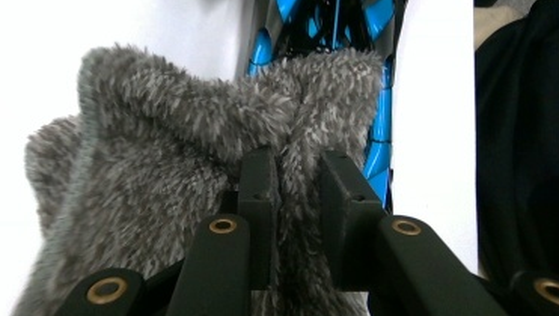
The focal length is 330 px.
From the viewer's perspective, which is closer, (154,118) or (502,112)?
(154,118)

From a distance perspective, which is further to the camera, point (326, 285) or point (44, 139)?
point (44, 139)

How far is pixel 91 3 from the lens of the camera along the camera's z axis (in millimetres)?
154

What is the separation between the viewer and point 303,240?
90mm

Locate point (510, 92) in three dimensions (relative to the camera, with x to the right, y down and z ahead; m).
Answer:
(0.180, -0.051, 0.260)

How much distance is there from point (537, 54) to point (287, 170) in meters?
0.277

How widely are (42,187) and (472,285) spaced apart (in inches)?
4.83

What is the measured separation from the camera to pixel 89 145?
0.103 m

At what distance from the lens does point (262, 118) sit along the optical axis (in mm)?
97

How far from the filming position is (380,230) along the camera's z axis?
0.226 ft

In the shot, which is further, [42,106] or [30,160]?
[42,106]

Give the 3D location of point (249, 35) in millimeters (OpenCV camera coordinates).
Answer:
(-15, -62, 162)

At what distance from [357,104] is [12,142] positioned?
14.5 cm

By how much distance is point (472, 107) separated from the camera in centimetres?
17.2

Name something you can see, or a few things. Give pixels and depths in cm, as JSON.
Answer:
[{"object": "grey fuzzy cloth", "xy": [195, 139], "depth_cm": 9.8}]

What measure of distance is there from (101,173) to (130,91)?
27 millimetres

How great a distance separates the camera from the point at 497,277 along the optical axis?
0.808 feet

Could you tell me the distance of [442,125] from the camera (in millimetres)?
168
